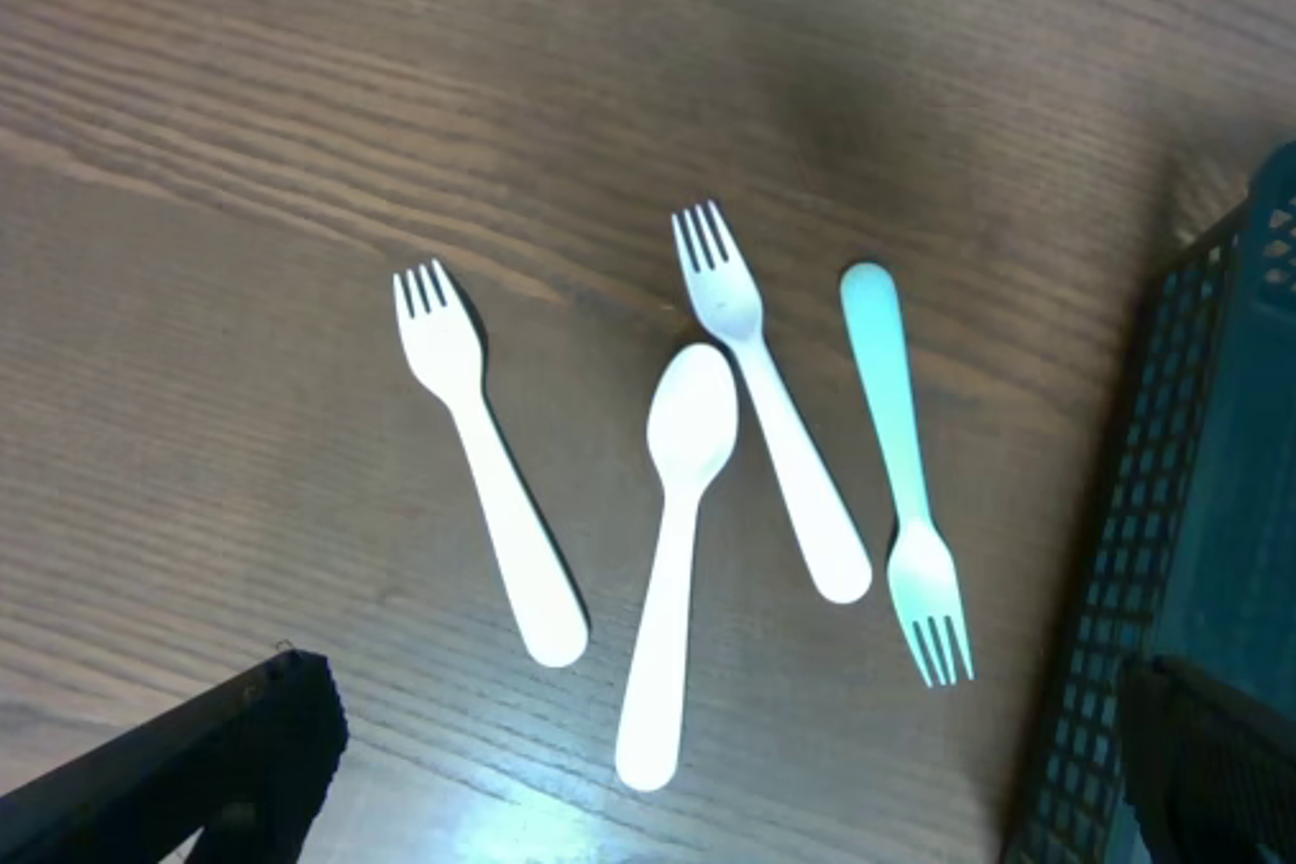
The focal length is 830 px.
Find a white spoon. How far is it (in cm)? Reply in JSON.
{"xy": [694, 405], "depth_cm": 31.1}
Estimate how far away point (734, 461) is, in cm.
31.6
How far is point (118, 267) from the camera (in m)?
0.31
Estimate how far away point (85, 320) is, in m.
0.31
